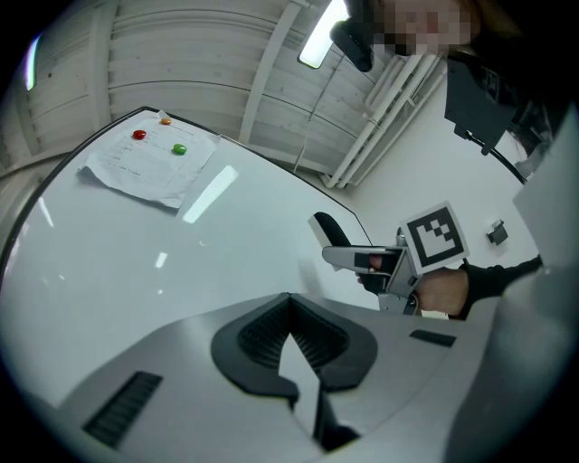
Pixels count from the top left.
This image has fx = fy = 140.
Depth of the surface at (229, 239) minus depth of the surface at (178, 230)?
A. 47 mm B. 33 mm
A

Which is closer to the camera if you compare the surface at (372, 188) and the eraser at (329, 229)?
A. the surface at (372, 188) B. the eraser at (329, 229)
B

Which has more distance from the camera: the surface at (333, 296) or the surface at (388, 192)?
A. the surface at (333, 296) B. the surface at (388, 192)
B

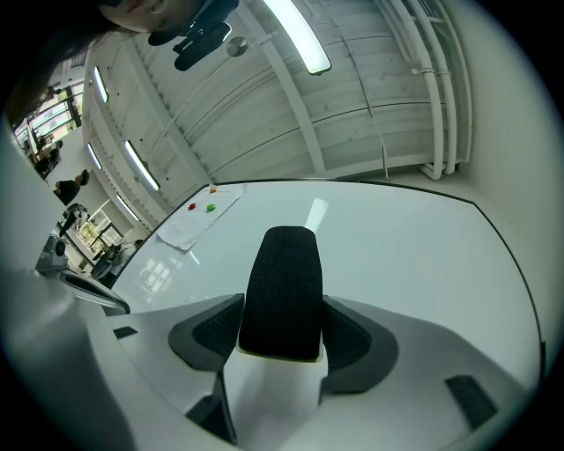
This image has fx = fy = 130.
Depth of the surface at (292, 165) minus depth of the surface at (255, 247)?
A. 1277 mm B. 2598 mm
A

Which is closer to the camera if you compare the surface at (259, 131) and the surface at (198, 258)?
A. the surface at (198, 258) B. the surface at (259, 131)
A

Which has more distance from the camera: the eraser at (282, 291) or the surface at (312, 225)?
A. the eraser at (282, 291) B. the surface at (312, 225)
B

